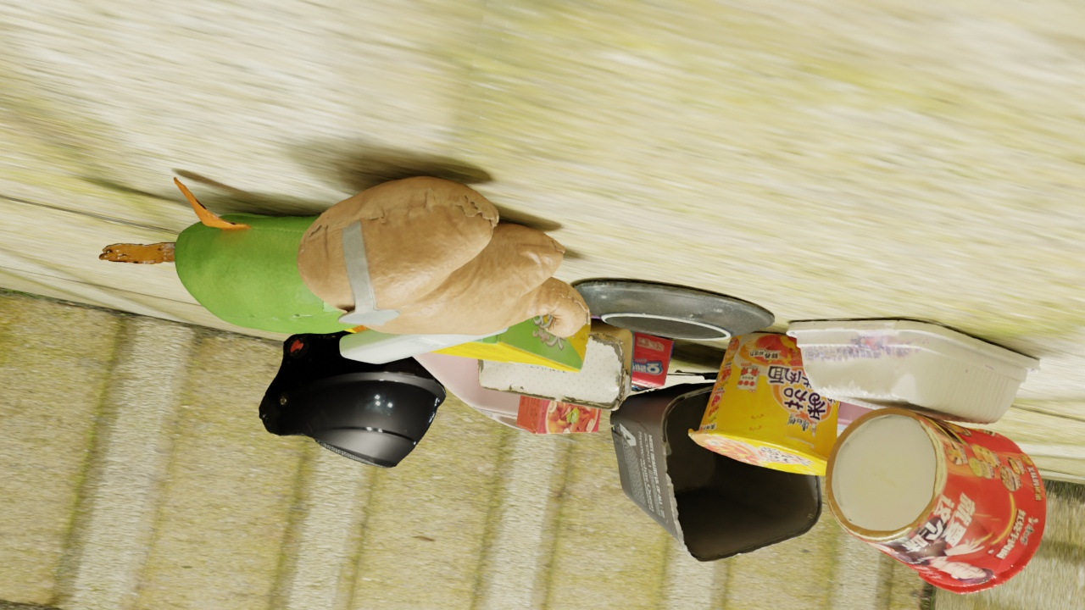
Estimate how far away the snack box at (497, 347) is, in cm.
74.5
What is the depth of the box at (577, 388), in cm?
85.5
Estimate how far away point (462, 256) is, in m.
0.464
